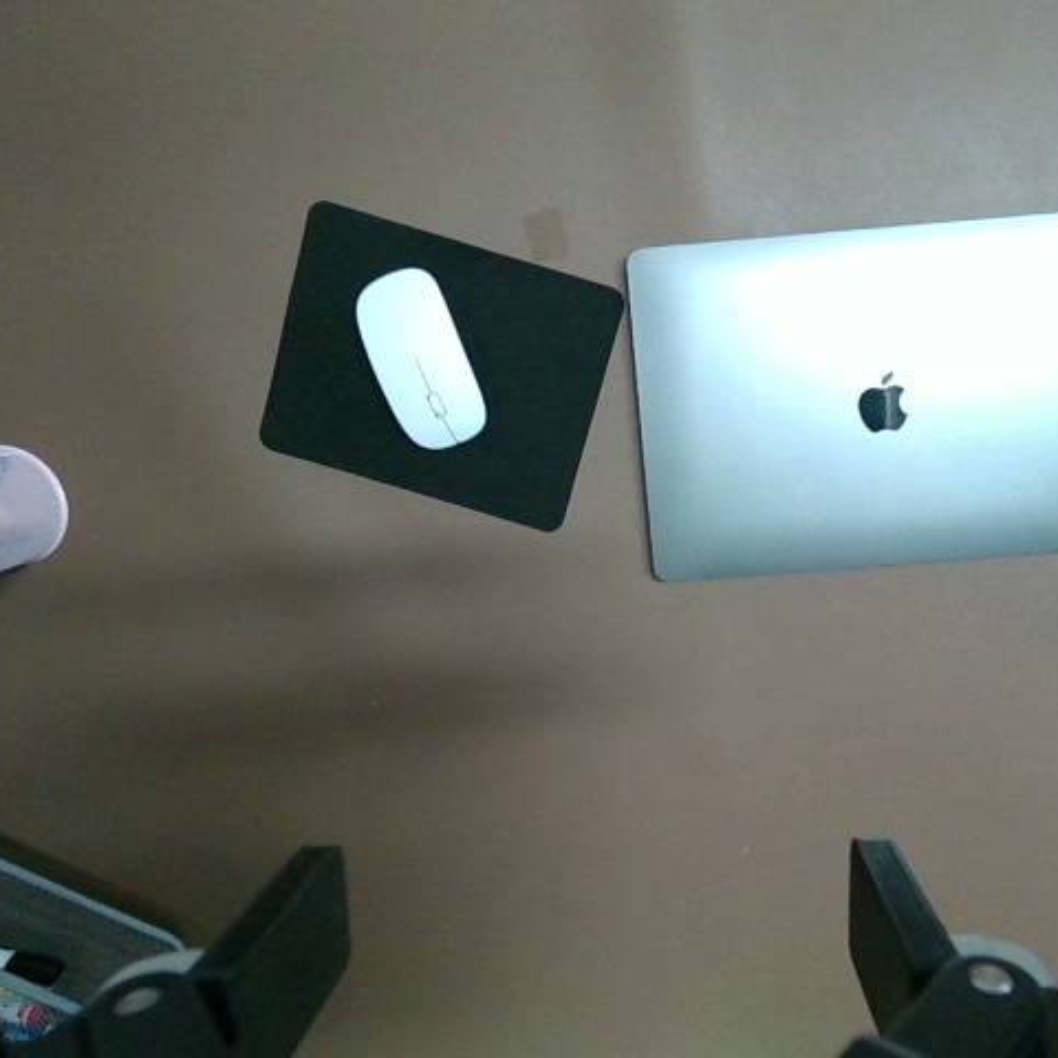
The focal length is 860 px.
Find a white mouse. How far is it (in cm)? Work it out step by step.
Position in the image: (413, 342)
Edge pixels: (385, 277), (453, 444)
Apparent span = √((453 − 385)² + (444 − 277)²) = 180 px
True span ≈ 11.0 cm
Distance = focal length × true span / apparent span = 860 × 11.0 / 180 = 52.6 cm
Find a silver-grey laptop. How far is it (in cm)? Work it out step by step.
Position in the image: (887, 395)
Edge pixels: (872, 230), (899, 564)
Apparent span = √((899 − 872)² + (564 − 230)²) = 335 px
True span ≈ 21.0 cm
Distance = focal length × true span / apparent span = 860 × 21.0 / 335 = 53.9 cm
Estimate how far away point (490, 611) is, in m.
0.575
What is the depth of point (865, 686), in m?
0.577
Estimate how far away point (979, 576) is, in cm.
56.2
